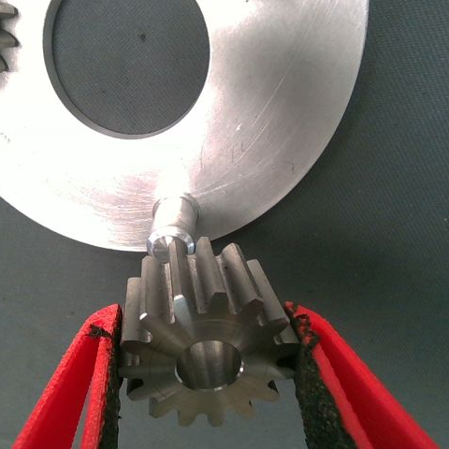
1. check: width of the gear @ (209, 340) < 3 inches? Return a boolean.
true
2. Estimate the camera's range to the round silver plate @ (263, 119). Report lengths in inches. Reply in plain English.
From where the picture was taken, the round silver plate @ (263, 119) is about 4.7 inches away.
